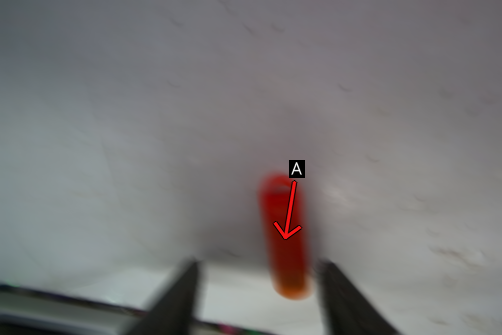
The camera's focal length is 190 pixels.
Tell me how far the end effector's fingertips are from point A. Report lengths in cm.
2 cm
